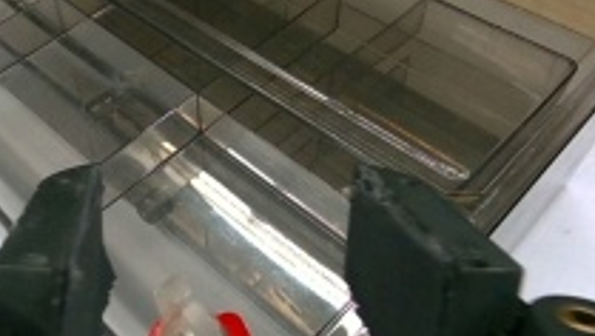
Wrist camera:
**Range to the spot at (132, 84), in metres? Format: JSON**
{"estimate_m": 0.203}

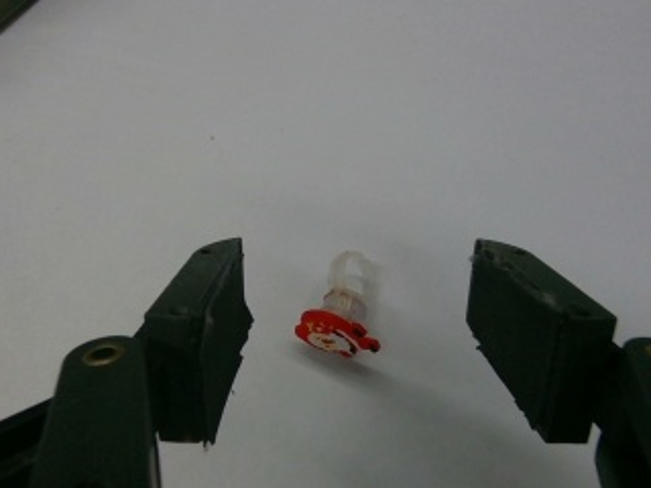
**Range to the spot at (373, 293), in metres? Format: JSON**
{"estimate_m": 0.156}

